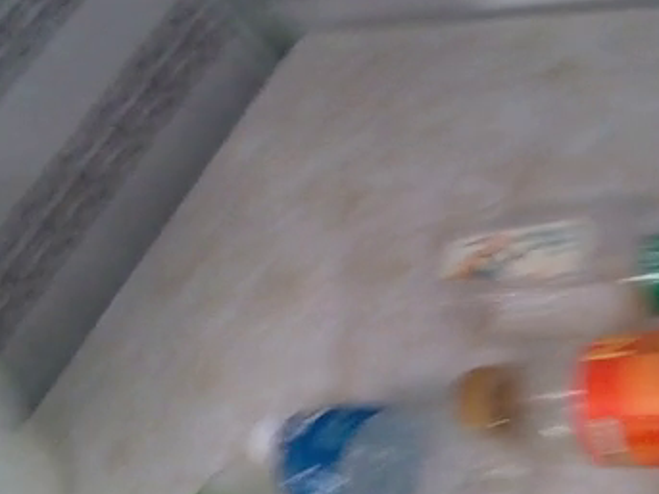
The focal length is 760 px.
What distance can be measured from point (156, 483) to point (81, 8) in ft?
1.492

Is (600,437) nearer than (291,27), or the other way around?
(600,437)

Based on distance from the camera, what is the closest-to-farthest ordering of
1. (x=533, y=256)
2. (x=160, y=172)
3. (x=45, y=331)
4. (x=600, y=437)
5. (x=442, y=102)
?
(x=600, y=437) < (x=533, y=256) < (x=442, y=102) < (x=45, y=331) < (x=160, y=172)

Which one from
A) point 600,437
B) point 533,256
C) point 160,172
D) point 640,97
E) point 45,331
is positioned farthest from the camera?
point 160,172

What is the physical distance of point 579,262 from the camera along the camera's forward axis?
1.118 ft

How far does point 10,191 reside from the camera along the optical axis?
2.401 feet

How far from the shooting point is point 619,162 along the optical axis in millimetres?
439

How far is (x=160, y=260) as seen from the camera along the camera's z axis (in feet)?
2.381

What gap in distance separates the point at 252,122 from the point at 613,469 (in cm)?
53.8

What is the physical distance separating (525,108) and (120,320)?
40.8 centimetres

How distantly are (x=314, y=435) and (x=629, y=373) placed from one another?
160 millimetres

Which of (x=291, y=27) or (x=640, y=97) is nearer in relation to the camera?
(x=640, y=97)

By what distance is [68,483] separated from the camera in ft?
1.984

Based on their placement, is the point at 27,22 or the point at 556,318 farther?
the point at 27,22

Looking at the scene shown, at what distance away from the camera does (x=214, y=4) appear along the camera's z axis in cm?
82.8

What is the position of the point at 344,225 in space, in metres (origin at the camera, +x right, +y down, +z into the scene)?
(0.013, -0.015, 0.576)

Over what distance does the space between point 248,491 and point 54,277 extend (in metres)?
0.384

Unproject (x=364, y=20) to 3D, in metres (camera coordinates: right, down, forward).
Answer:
(0.035, -0.216, 0.741)

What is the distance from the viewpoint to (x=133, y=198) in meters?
0.805

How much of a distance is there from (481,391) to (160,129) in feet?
1.820

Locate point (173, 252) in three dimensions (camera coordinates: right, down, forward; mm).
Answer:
(-142, 7, 719)

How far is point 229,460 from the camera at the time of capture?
1.649 feet

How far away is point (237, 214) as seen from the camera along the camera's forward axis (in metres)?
0.686
